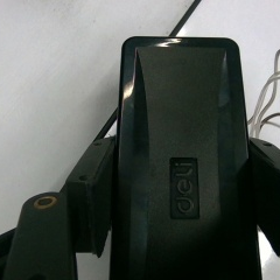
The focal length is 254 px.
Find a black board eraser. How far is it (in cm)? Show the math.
Position in the image: (181, 162)
Edges: (117, 158), (247, 158)
Size in pixels = 247 - 117 = 130 px
True size ~ 4.1 cm
Depth = focal length * true size / size in pixels = 254 * 4.1 / 130 = 8.0 cm
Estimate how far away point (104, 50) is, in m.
0.146
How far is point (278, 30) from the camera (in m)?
0.146
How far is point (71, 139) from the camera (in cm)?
13.1
